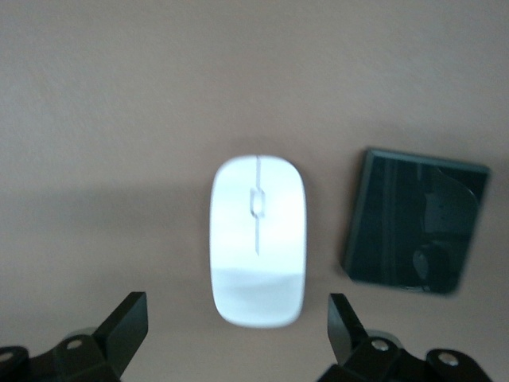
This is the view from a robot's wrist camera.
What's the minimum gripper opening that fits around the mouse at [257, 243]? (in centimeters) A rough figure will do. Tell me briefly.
In reality, the mouse at [257, 243] is 6cm wide.
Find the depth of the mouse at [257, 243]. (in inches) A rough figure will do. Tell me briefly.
Measured from the camera, the mouse at [257, 243] is 7in away.
